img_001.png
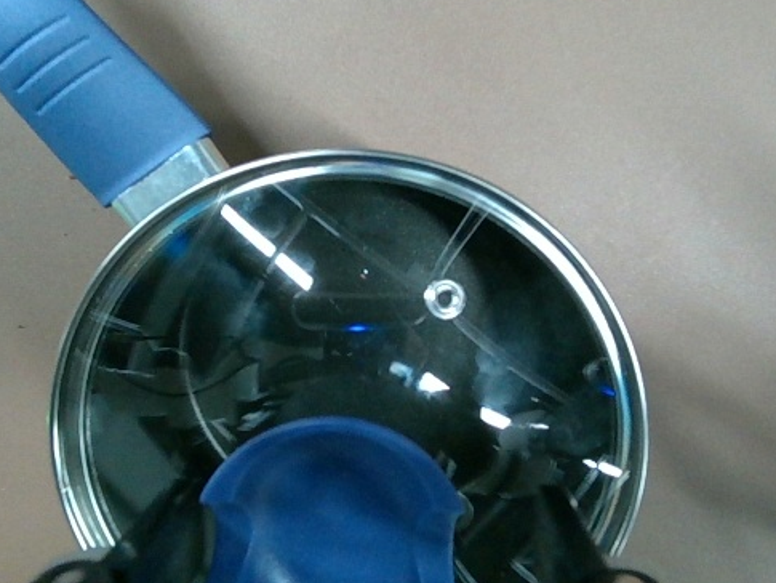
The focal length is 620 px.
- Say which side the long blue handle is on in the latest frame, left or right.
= left
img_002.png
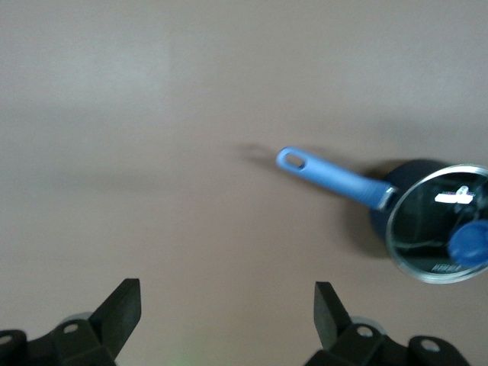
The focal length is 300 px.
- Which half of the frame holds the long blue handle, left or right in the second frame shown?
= right
